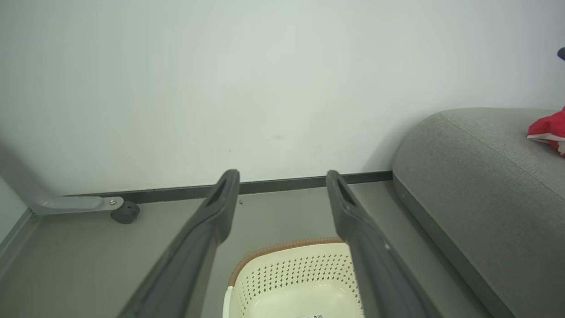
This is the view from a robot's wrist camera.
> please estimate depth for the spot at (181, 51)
42.7 cm
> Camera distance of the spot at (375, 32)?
48.7 cm
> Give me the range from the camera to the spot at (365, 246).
7.5 cm
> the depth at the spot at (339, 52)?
49.8 cm
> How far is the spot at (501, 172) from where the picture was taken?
41.6 cm
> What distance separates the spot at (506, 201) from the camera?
40.1 cm
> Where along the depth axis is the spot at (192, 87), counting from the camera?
47.1 cm
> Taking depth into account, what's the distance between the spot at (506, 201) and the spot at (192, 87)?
67.6 cm
